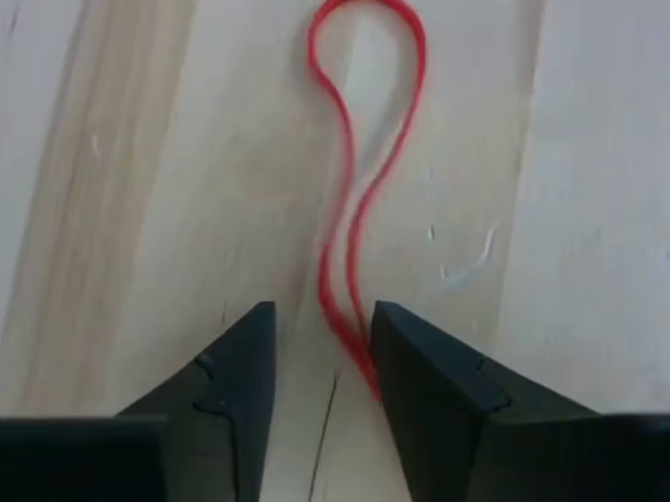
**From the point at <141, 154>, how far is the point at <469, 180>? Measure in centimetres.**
The distance separating the point at <141, 154> and the point at <469, 180> is roughly 8.1 cm.

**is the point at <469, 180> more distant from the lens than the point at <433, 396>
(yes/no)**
yes

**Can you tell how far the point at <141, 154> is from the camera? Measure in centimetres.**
The camera is separated from the point at <141, 154> by 10.9 cm.

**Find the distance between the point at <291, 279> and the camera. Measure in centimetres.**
From the viewpoint of this photo, the point at <291, 279> is 10.8 cm away.

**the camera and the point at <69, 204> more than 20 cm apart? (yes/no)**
no

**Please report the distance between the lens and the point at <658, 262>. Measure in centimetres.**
From the viewpoint of this photo, the point at <658, 262> is 11.5 cm away.

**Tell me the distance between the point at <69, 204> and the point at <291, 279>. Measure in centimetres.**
The distance separating the point at <69, 204> and the point at <291, 279> is roughly 5.9 cm.

